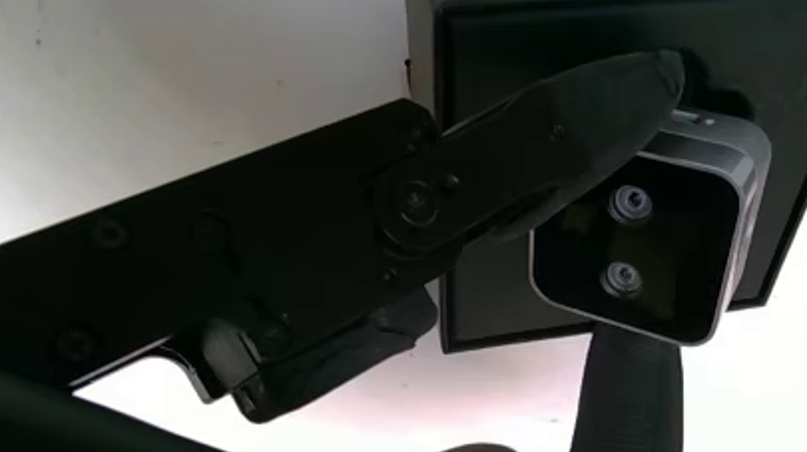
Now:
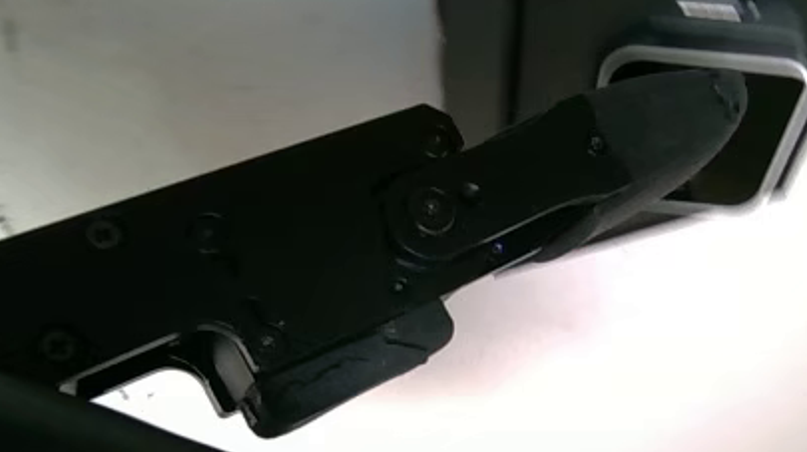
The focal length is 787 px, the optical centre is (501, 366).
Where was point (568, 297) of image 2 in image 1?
[558, 391]
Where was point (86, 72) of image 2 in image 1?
[57, 110]
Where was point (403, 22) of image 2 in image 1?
[373, 93]
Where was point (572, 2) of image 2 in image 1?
[506, 76]
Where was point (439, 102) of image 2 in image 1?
hidden
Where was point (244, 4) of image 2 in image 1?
[212, 60]
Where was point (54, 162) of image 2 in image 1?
[24, 193]
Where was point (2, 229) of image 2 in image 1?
out of view
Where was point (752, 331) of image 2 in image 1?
out of view
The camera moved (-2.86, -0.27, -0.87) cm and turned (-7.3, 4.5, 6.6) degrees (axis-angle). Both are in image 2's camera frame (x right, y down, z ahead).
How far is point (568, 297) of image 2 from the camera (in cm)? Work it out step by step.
Match in image 1: (558, 391)
Lens distortion: small
Without the rotation = (558, 391) rotated by (7.3, -4.5, -6.6) degrees = (493, 288)
Shift in x = 493 - 568 = -75 px
Pixels from centre = 493 - 501 = -8 px
Depth = (focal length * move right - pixels from centre * move ahead) / shift = (787 * (-2.86) - (-8) * (-0.87)) / (-75) = (-2250.82 - 6.96) / (-75) = -2257.78 / (-75) = 30.1 cm
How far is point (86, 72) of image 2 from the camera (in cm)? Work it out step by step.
Match in image 1: (57, 110)
Lens distortion: small
Without the rotation = (57, 110) rotated by (7.3, -4.5, -6.6) degrees = (-89, 40)
Shift in x = -89 - 86 = -175 px
Pixels from centre = -89 - 501 = -590 px
Depth = (focal length * move right - pixels from centre * move ahead) / shift = (787 * (-2.86) - (-590) * (-0.87)) / (-175) = (-2250.82 - 513.3) / (-175) = -2764.12 / (-175) = 15.8 cm
